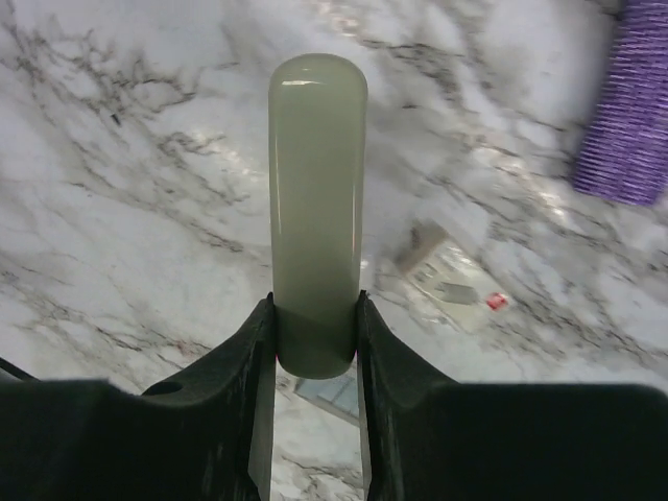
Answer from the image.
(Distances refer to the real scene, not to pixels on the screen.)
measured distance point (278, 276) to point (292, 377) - 0.15m
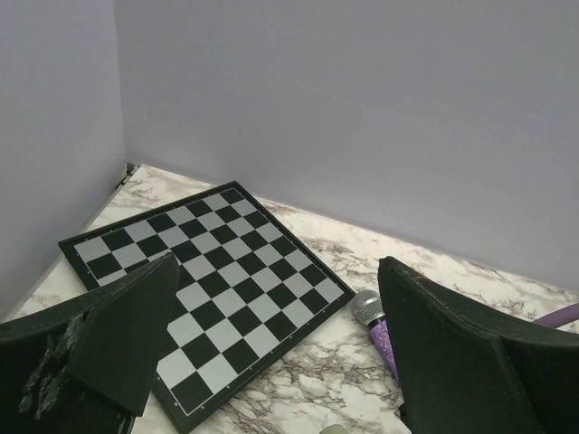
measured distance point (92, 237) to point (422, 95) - 0.54m
